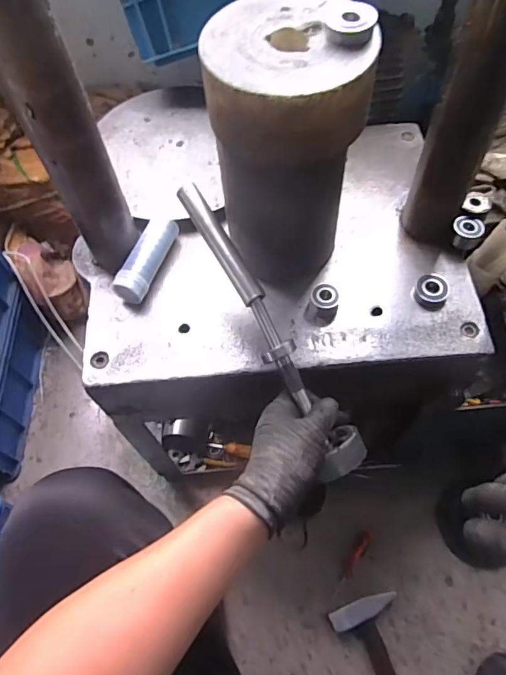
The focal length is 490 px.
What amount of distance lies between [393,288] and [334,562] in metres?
0.516

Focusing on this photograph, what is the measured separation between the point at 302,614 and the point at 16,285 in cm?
81.8

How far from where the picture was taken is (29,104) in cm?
41.3

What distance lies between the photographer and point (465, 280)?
0.581m

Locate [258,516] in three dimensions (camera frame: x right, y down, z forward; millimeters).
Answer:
(5, 157, 425)

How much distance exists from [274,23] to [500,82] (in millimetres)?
207

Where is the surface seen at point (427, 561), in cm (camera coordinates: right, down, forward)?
(30.2, 38.7, 84.1)

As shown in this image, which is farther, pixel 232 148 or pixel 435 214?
pixel 435 214

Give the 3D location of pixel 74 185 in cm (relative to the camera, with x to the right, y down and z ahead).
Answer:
(-18.6, -15.8, 50.6)

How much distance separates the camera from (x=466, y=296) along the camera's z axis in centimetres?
57.1

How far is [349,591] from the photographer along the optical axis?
82.5 cm

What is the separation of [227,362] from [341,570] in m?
0.505

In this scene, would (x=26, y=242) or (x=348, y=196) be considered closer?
(x=348, y=196)

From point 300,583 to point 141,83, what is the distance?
3.442 feet

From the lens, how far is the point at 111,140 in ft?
2.311

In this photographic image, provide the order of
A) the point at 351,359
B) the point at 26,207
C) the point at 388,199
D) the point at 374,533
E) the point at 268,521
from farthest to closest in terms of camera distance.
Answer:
1. the point at 26,207
2. the point at 374,533
3. the point at 388,199
4. the point at 351,359
5. the point at 268,521

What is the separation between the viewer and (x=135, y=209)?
2.091 feet

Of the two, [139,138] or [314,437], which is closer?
[314,437]

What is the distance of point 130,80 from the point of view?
1047 mm

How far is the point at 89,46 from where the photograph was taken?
100.2cm

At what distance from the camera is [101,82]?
1048 mm

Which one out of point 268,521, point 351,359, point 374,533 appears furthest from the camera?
point 374,533

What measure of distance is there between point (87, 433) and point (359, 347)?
66.3 centimetres
